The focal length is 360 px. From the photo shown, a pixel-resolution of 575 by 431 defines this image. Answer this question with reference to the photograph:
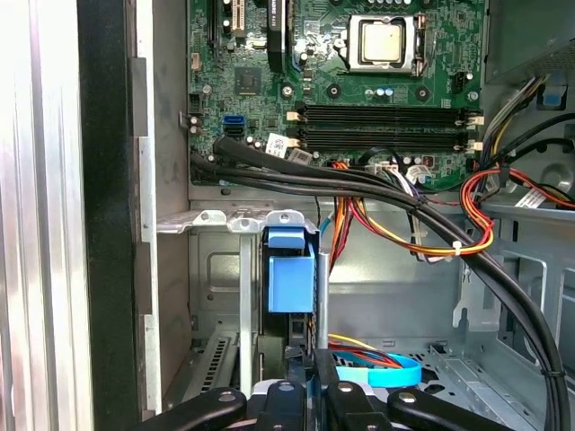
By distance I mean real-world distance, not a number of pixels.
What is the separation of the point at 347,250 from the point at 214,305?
0.430ft

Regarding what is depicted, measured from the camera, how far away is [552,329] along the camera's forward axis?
217 mm

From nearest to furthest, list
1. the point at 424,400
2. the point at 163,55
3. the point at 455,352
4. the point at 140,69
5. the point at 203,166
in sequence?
the point at 424,400
the point at 140,69
the point at 163,55
the point at 203,166
the point at 455,352

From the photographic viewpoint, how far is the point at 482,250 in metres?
0.23

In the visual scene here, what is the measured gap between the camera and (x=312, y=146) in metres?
0.29

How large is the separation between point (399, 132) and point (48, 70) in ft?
1.00

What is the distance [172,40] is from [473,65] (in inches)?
9.63

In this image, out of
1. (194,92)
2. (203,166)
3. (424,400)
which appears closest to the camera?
(424,400)

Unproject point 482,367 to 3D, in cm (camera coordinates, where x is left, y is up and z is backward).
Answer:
(-16.4, -12.4, -29.5)

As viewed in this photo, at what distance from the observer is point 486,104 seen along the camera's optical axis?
311mm

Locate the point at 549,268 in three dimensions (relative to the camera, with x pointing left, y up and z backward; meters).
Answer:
(-0.166, -0.031, -0.223)

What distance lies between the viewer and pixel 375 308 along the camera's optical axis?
0.33 metres

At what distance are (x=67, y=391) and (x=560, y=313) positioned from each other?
0.40 metres

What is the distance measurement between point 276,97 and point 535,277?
0.27 metres

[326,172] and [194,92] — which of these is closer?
[326,172]

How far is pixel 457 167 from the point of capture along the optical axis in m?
0.31

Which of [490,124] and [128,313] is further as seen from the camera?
[490,124]

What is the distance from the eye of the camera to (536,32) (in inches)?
9.77

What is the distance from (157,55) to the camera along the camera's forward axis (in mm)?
217

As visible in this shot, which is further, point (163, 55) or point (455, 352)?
point (455, 352)

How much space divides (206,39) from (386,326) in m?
0.30

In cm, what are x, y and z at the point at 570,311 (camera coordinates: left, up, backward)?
(-16.8, -5.4, -20.8)

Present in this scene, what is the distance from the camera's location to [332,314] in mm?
330
